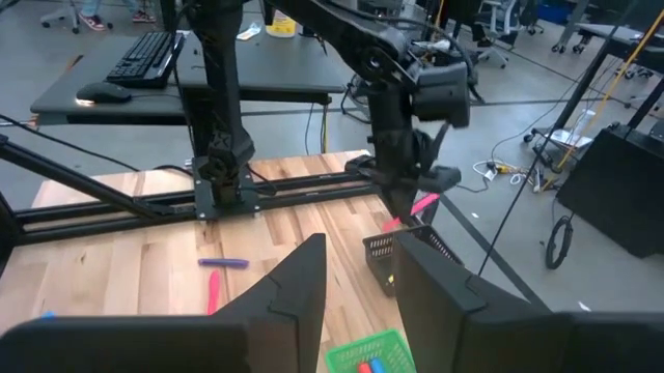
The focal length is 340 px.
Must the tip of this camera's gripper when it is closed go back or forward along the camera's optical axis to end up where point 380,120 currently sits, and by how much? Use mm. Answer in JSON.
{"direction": "forward", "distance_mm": 344}

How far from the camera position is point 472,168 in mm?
2611

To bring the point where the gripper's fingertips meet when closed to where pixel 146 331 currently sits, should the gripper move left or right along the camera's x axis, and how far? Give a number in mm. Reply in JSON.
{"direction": "left", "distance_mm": 29}

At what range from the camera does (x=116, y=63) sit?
3.366ft

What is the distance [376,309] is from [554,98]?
464.2 cm

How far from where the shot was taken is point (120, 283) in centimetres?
54.7

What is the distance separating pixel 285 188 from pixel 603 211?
227.3cm

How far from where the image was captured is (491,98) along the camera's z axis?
3866 millimetres

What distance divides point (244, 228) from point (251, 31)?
0.87 metres

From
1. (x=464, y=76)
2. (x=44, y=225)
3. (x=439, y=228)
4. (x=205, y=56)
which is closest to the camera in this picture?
(x=464, y=76)

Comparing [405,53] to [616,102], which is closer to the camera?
[405,53]

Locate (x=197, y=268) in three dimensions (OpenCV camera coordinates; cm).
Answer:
(-23.0, 14.0, 58.6)

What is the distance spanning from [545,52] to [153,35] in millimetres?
6619

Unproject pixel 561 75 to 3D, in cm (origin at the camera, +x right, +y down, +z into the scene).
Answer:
(348.9, -171.0, 497.5)

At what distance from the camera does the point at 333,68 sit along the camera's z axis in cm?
103.5

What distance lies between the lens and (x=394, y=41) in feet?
1.33

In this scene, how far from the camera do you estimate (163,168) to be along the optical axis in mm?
781

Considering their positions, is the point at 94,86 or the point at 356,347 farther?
the point at 94,86

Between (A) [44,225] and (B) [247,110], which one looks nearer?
(A) [44,225]

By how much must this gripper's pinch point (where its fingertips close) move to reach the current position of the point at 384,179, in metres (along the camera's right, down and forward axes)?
(0.071, -0.032, 0.386)

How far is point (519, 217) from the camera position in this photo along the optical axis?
2195mm

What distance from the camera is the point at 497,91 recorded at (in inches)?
160.69

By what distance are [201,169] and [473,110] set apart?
347.8cm

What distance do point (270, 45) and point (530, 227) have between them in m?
1.93

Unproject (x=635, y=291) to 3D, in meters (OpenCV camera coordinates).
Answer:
(1.658, 0.555, 1.797)

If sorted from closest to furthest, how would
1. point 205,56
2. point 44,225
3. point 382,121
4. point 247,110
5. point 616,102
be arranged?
1. point 382,121
2. point 205,56
3. point 44,225
4. point 247,110
5. point 616,102

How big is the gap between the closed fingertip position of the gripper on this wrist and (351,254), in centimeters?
56.0
